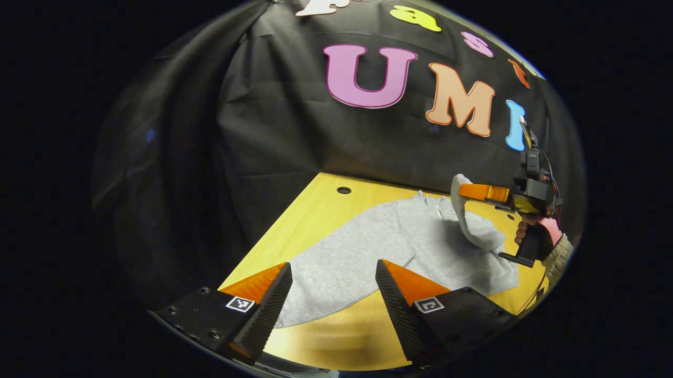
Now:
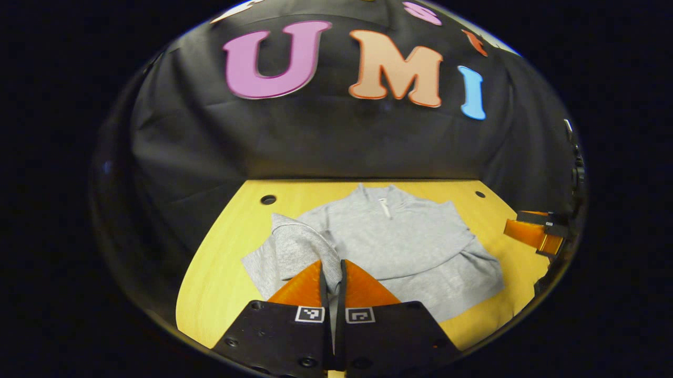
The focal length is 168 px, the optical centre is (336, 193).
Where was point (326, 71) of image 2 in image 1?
[410, 95]
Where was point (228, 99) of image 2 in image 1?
[327, 99]
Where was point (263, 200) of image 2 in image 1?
[339, 190]
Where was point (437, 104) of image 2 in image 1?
[487, 134]
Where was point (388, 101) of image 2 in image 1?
[451, 127]
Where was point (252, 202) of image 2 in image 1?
[329, 190]
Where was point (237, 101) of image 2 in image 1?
[334, 103]
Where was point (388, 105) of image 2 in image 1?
[450, 130]
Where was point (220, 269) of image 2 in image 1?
[299, 236]
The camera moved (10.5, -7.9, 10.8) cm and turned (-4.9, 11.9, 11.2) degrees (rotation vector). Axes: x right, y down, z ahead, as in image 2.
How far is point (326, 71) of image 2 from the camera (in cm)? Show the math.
Match in image 1: (410, 95)
Lens distortion: too large to triangulate
Estimated depth ~ 34.2 cm
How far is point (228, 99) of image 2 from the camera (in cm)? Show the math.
Match in image 1: (327, 99)
Lens distortion: too large to triangulate
Estimated depth ~ 35.6 cm
